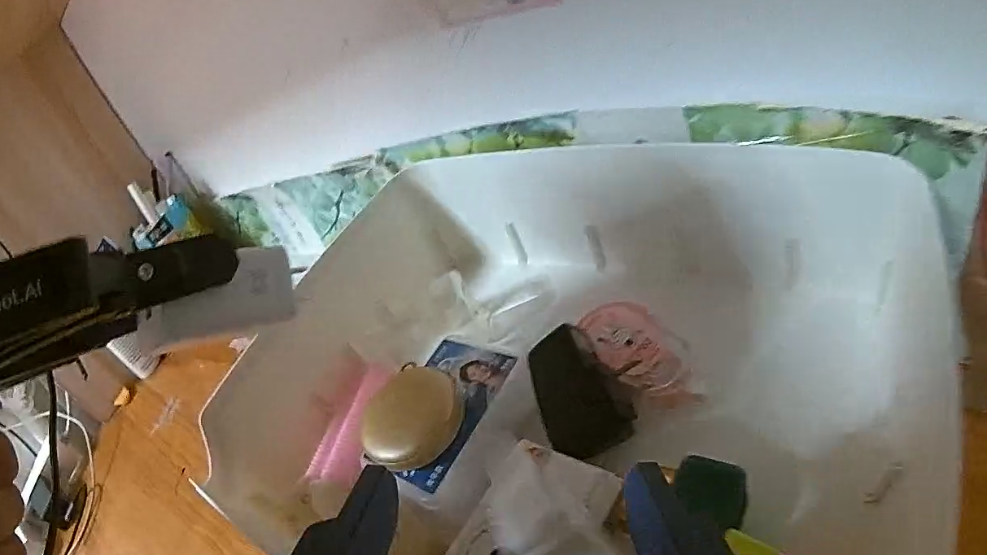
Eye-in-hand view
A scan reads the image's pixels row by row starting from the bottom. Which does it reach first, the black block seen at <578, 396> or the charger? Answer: the black block
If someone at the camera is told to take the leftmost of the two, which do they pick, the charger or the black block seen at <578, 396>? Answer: the charger
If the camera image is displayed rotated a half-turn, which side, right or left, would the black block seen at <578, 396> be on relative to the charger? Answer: left
